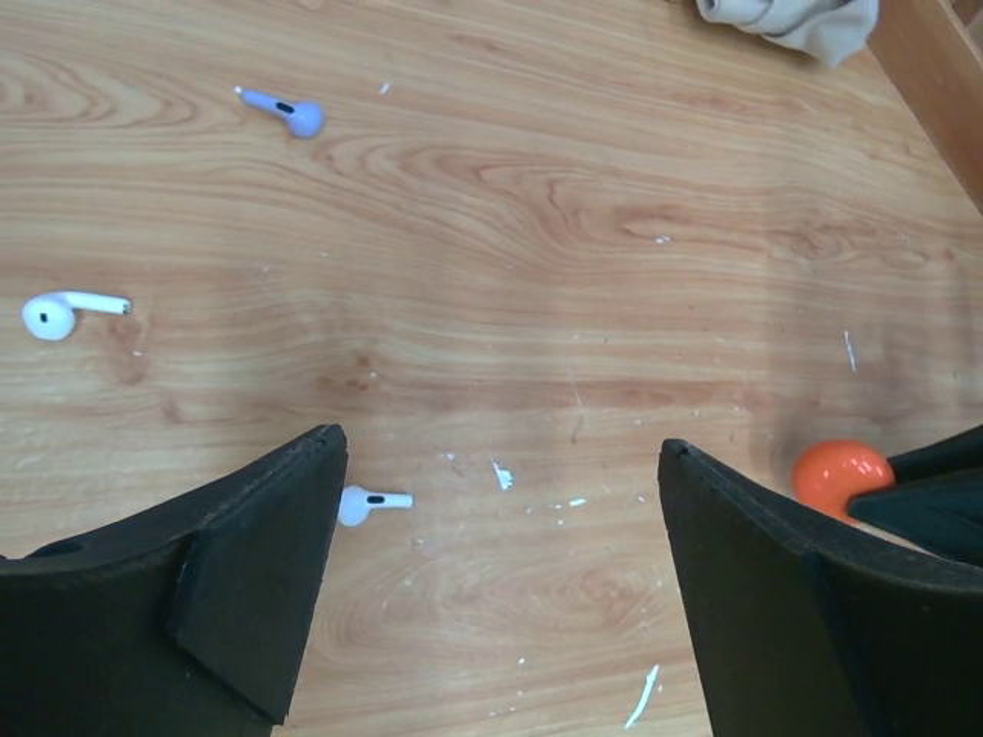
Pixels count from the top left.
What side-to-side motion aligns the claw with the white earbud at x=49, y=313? 16.3 centimeters to the left
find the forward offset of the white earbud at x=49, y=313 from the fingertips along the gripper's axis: ~6.8 centimeters
